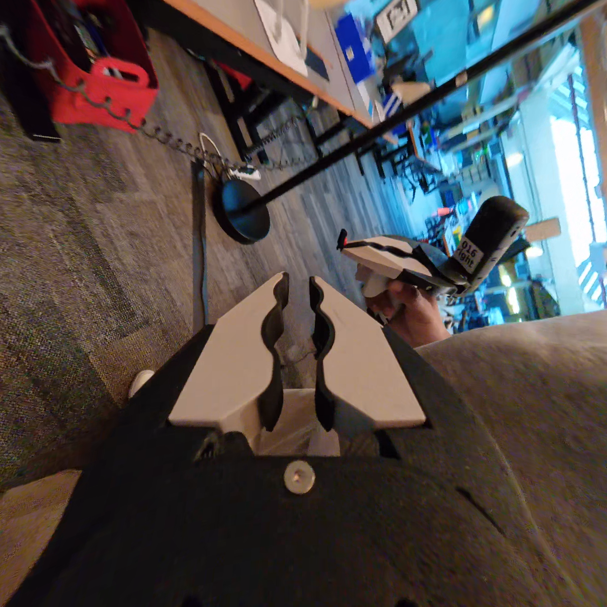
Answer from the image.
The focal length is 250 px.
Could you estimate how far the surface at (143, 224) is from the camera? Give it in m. I'd estimate 1.086 metres.
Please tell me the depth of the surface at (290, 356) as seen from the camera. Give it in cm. The depth is 166.0 centimetres.
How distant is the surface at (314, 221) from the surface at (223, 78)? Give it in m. Looks like 1.152 metres.
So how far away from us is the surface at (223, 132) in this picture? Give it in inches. Roughly 62.4 inches from the viewpoint.
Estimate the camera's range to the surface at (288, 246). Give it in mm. Looks like 1895 millimetres.
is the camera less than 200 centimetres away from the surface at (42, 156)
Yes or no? Yes.
